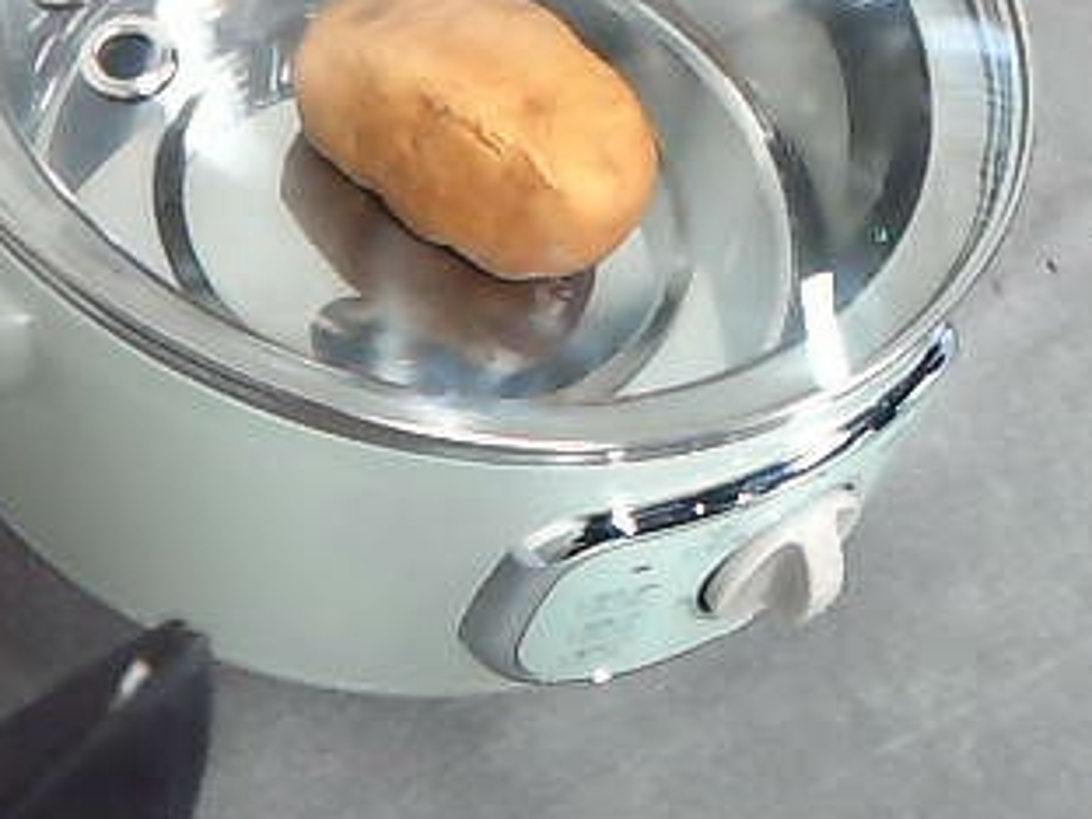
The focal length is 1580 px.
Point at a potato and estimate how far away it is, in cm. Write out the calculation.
Position in the image: (477, 127)
Edge pixels: (393, 215), (564, 21)
Span in pixels = √((564 − 393)² + (215 − 21)²) = 259 px
True span ≈ 6.3 cm
Depth = focal length × true span / span in pixels = 1580 × 6.3 / 259 = 38.4 cm
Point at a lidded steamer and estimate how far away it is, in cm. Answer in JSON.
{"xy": [330, 488], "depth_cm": 28.3}
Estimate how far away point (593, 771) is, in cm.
39.0
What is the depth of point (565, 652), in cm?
33.2
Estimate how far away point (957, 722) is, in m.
0.43
